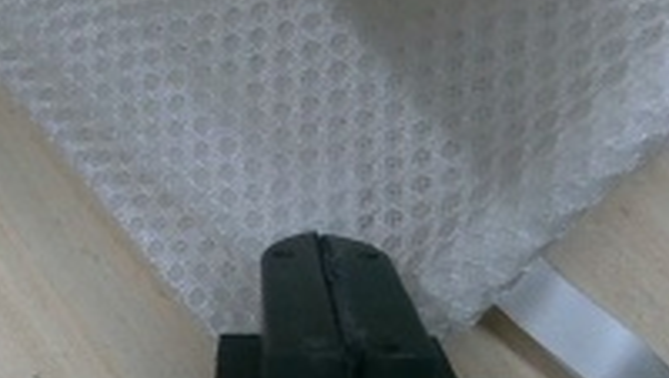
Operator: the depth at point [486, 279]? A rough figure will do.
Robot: Point [486, 279] sits about 0.10 m away.
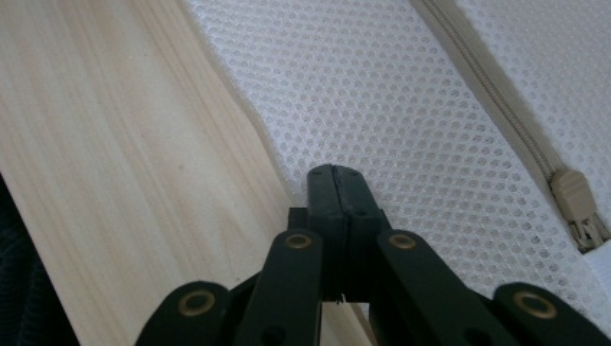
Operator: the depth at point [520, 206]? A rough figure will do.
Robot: Point [520, 206] sits about 0.10 m away.
